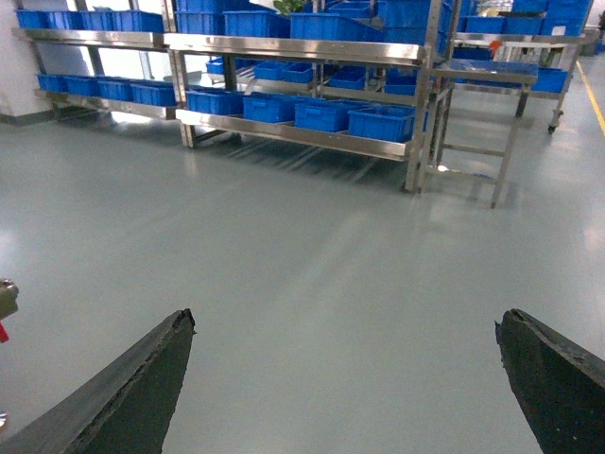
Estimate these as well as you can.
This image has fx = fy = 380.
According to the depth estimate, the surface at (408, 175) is two hundred fifty centimetres from the camera.
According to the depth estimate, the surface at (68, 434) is six centimetres from the camera.
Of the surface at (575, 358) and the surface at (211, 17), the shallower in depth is the surface at (575, 358).
